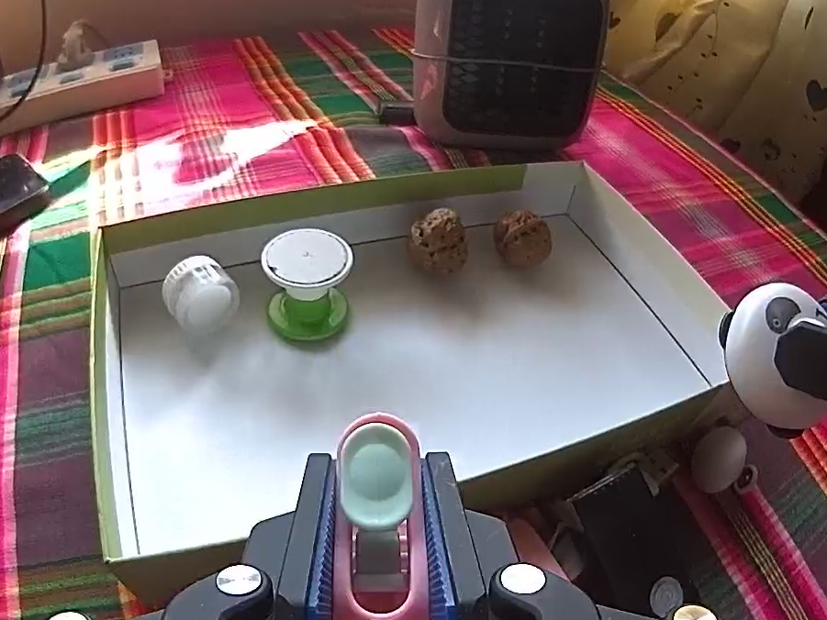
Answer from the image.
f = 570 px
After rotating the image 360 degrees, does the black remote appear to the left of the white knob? no
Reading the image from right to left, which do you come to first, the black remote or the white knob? the black remote
